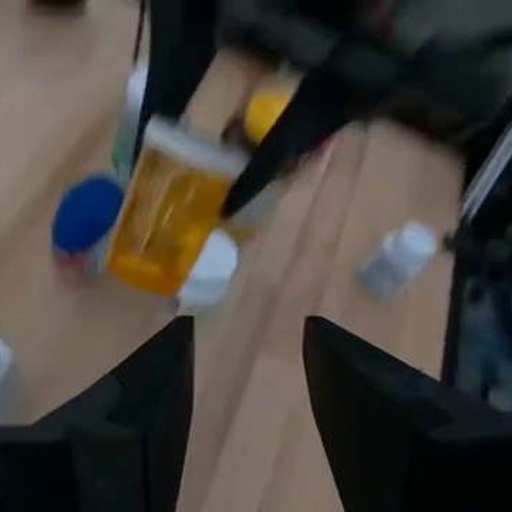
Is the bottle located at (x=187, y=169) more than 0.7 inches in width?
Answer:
Yes
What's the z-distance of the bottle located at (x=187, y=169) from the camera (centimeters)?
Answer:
18.4 centimeters
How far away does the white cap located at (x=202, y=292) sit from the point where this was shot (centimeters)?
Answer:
33.3 centimeters
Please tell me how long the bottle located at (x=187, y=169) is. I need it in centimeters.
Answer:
6.8 centimeters
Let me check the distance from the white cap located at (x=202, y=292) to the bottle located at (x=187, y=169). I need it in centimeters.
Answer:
16.0 centimeters
